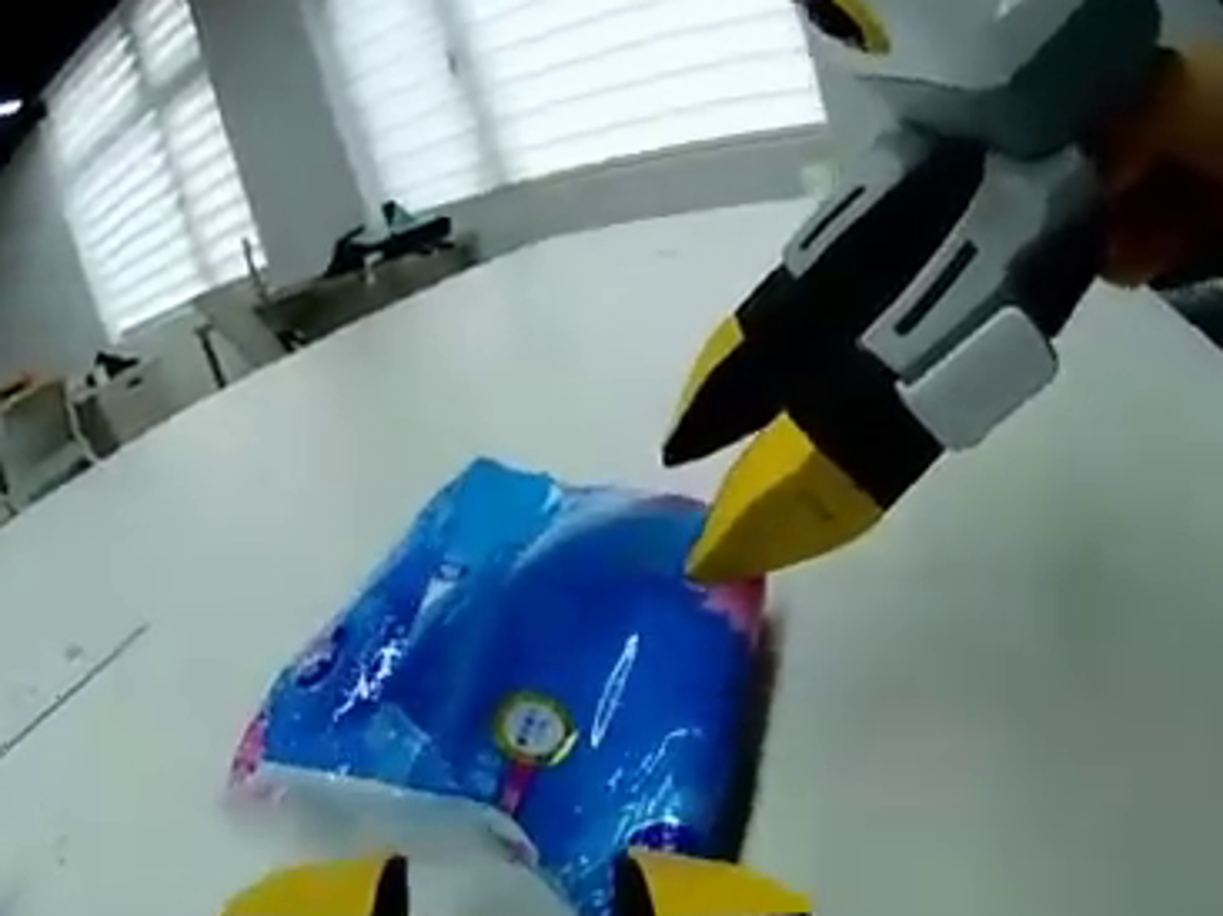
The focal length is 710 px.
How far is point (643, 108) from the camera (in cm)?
186.7
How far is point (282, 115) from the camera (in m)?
2.506
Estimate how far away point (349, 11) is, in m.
2.120
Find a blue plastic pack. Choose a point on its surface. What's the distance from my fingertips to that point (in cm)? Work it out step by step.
Where the fingertips would meet: pixel (518, 804), depth ≈ 12.4 cm
Blue plastic pack: pixel (529, 666), depth ≈ 15.7 cm
Forward = object depth − fingertip depth = 15.7 − 12.4 = 3.3 cm
Right of the fingertips ≈ 0.2 cm
Down from the fingertips ≈ -2.0 cm
Total distance = √(forward² + right² + down²) = √(3.3² + 0.2² + (-2.0)²) = 3.9 cm
